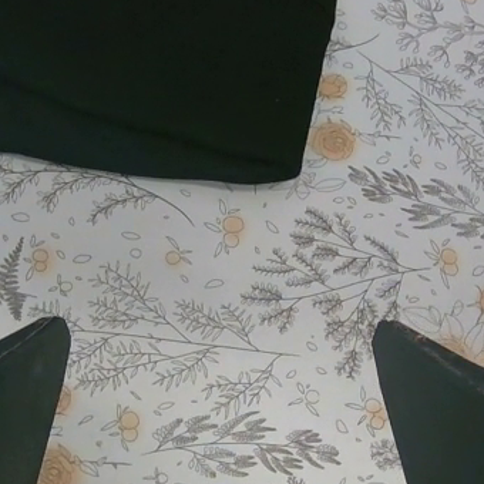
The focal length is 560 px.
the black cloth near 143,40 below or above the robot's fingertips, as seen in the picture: above
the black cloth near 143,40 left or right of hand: left
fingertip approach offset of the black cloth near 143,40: 9.8 inches
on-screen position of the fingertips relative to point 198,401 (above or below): above
